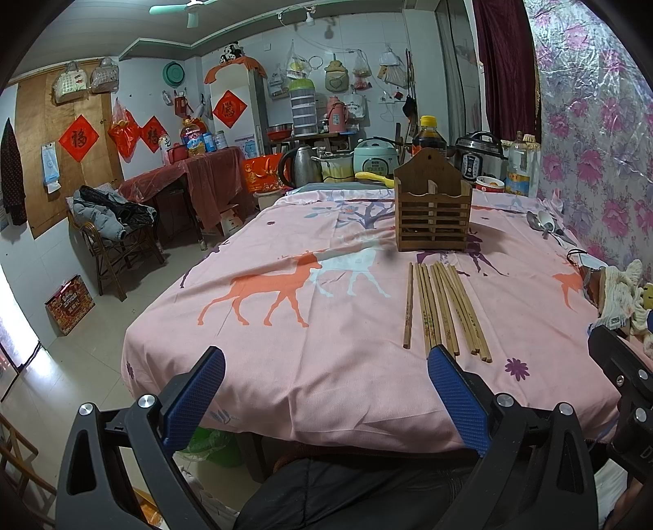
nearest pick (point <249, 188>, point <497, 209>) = point <497, 209>
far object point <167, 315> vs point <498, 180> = point <498, 180>
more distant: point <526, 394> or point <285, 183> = point <285, 183>
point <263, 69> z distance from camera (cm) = 200.1
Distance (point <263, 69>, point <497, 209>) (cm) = 280.1
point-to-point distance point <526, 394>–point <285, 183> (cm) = 123.5
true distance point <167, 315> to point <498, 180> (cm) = 113.5
